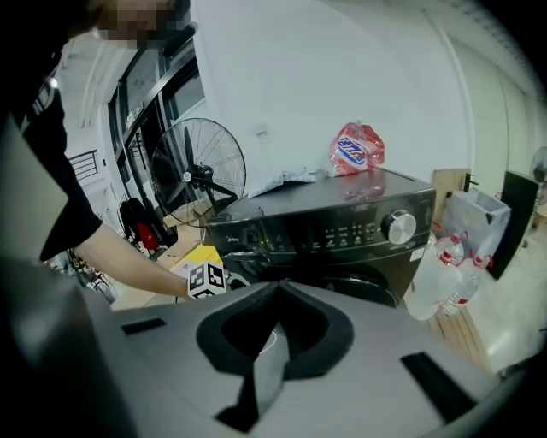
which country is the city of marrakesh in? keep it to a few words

it's in morocco

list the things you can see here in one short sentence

there's a washing machine, a red plastic bag, a large fan, a person's arm, a cube with black and white markers, some clear bottles with red tops, and part of a gripper.

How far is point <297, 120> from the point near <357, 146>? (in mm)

Around 602 mm, point to point.

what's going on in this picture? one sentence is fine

a gripper's camera looks toward a dark washing machine with a red bag on top, while a person in dark clothes reaches in from the left near a big fan.

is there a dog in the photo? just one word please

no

